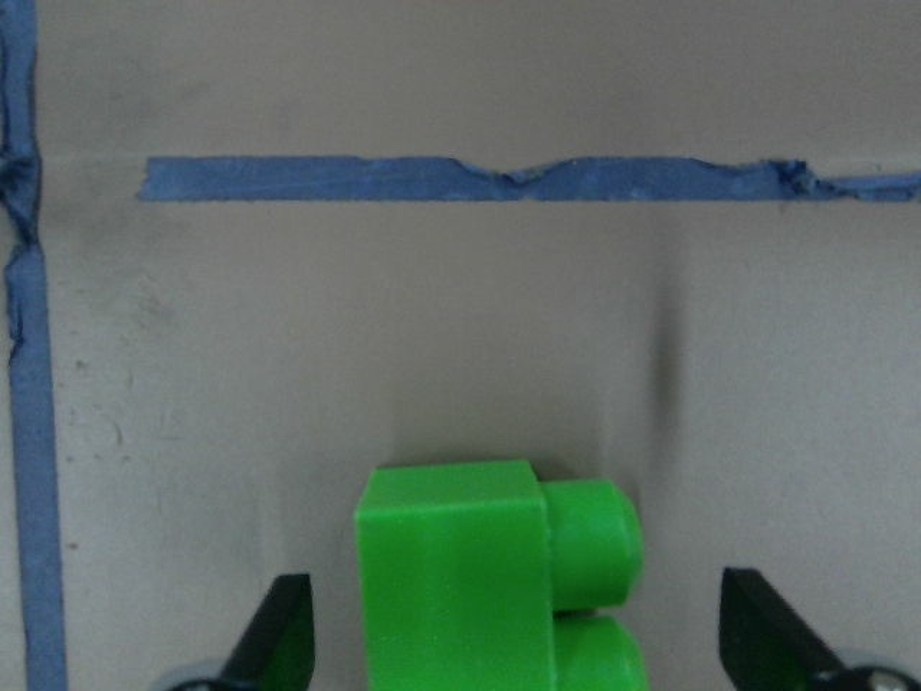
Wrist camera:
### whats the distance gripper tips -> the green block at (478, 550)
around 36 mm

